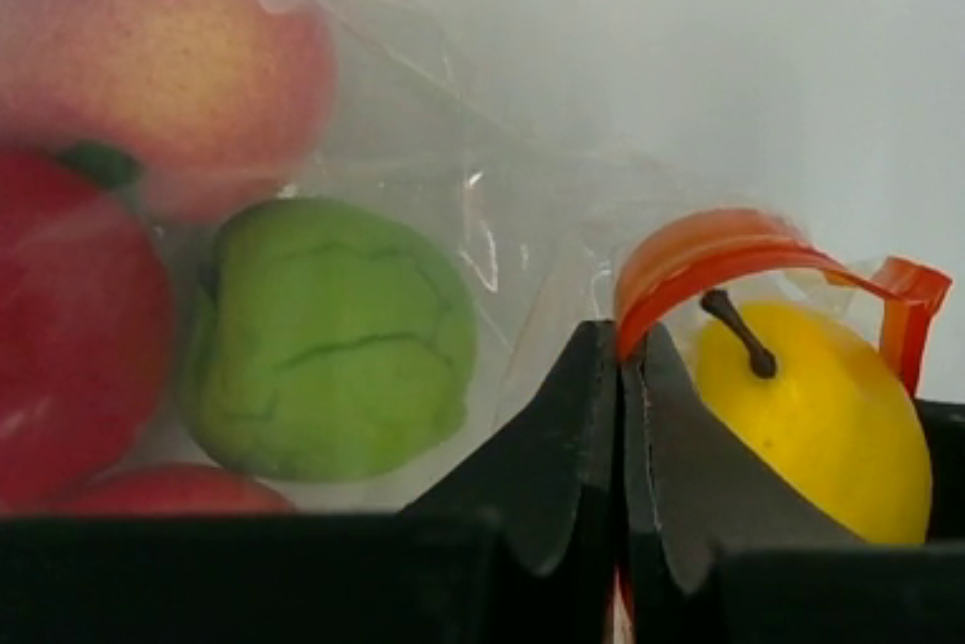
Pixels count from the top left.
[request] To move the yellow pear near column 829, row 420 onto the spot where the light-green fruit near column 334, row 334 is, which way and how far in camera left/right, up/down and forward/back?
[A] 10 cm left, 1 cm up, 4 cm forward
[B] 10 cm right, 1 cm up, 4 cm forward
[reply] [A] 10 cm left, 1 cm up, 4 cm forward
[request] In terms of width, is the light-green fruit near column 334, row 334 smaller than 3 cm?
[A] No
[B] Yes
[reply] [A] No
